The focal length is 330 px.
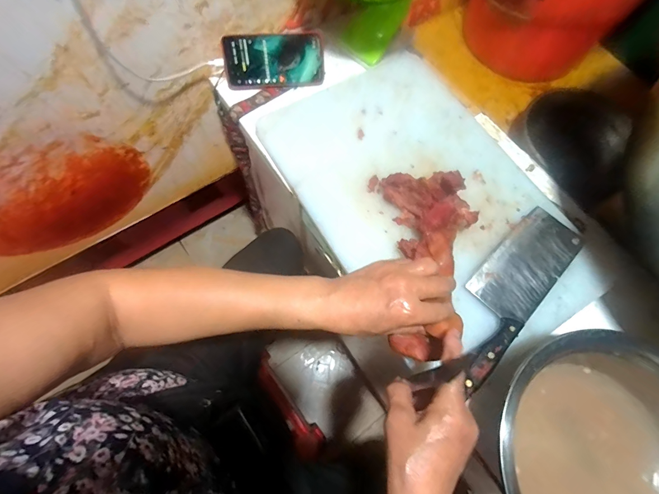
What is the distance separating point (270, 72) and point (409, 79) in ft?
0.787

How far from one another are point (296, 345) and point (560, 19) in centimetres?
101.4

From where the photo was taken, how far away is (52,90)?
46.0 centimetres

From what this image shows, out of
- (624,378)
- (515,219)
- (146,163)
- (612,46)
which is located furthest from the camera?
(612,46)

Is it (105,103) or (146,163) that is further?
(146,163)

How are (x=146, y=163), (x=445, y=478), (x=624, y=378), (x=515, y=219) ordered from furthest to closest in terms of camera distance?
(x=146, y=163) > (x=515, y=219) > (x=624, y=378) > (x=445, y=478)

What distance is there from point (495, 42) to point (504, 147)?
0.272m

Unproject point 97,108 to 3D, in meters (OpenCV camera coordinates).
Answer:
(-0.366, -0.219, 0.514)

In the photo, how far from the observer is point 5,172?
0.507 m

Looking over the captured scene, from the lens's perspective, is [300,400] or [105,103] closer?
[105,103]

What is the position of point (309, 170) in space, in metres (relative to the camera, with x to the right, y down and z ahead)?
(-0.031, -0.116, 0.495)

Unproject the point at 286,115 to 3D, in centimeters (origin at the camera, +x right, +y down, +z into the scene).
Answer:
(-6.9, -21.0, 52.0)

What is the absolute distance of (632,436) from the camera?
364 millimetres

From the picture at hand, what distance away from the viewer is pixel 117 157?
0.608 metres

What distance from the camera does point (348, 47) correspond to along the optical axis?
0.604 metres

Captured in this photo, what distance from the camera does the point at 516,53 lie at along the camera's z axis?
26.03 inches

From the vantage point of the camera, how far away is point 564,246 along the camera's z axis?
1.507 feet

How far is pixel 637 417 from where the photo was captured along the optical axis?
0.371 meters

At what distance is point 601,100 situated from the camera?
23.59 inches

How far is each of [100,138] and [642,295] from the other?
901 mm

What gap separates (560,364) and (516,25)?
61.0 centimetres

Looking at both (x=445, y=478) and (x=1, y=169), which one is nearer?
(x=445, y=478)

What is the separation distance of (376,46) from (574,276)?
50.7 centimetres
